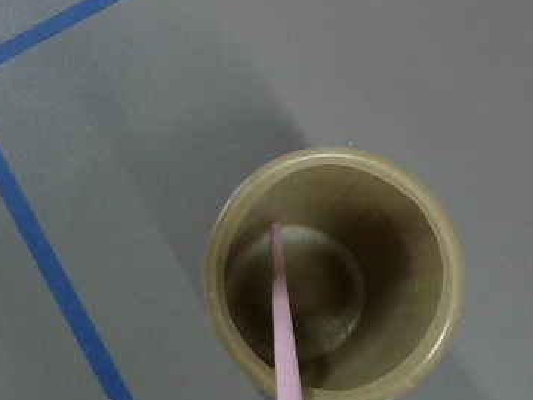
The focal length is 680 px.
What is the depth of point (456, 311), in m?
0.214
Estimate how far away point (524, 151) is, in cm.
36.1
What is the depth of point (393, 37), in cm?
37.7
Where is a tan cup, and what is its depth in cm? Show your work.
Location: (440, 282)
Edge pixels: (206, 280), (462, 280)
Apparent size = 462 - 206 = 256 px
Actual size: about 8.2 cm
Depth = focal length * actual size / apparent size = 680 * 8.2 / 256 = 21.8 cm
